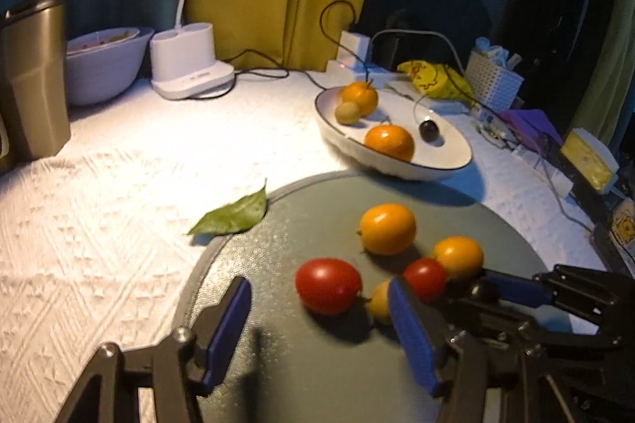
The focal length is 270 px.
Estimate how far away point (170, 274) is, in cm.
13.6
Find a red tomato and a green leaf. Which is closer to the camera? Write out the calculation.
Red tomato: pixel (327, 285), depth ≈ 12.5 cm
Green leaf: pixel (238, 217), depth ≈ 17.1 cm
Compare the depths: 12.5 < 17.1
Answer: red tomato
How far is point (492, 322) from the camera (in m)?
0.12
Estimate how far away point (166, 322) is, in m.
0.12
